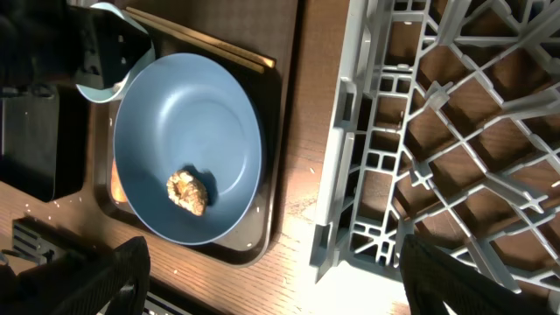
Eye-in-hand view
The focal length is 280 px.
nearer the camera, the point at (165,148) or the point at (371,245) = The point at (371,245)
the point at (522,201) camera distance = 15.1cm
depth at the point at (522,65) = 21.5cm
